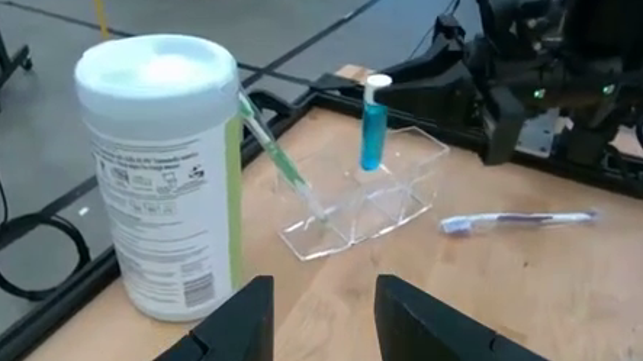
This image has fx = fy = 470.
If some code reports x(the green toothbrush at (x=272, y=144)) > x(the teal tube at (x=372, y=129)) for this photo, which way across the image, right or left, does its x-axis run?
Answer: Left
Suppose a coordinate system puts the teal tube at (x=372, y=129) at a higher x than the green toothbrush at (x=272, y=144). Toward which image side, right or left, does x increase?
Answer: Right
